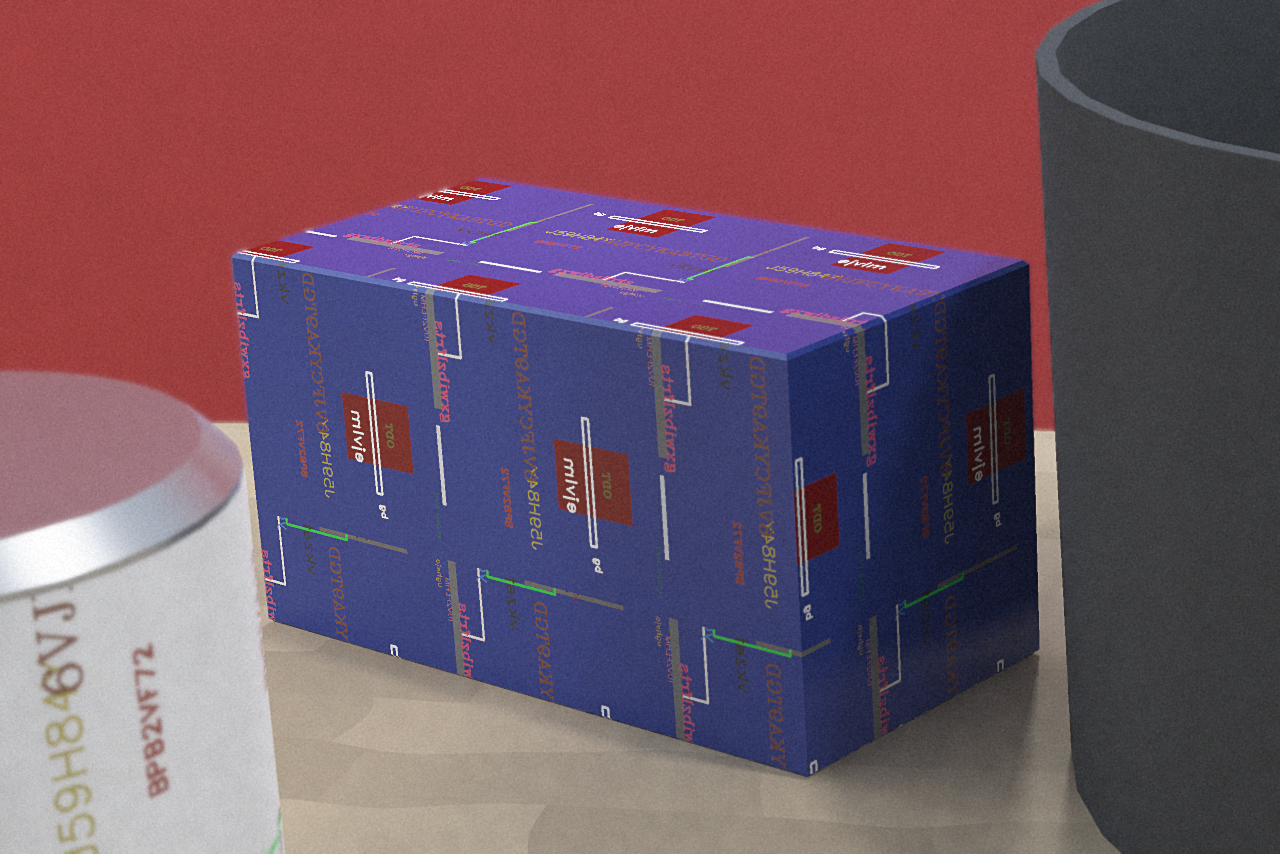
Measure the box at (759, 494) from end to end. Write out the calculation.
Physical span ≈ 14.5 cm
Endpoints: (248, 418), (1036, 536)
Span in pixels = √((1036 − 248)² + (536 − 418)²) = 797 px
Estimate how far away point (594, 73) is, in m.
2.92
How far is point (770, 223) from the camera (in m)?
0.58
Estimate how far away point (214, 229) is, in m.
3.01
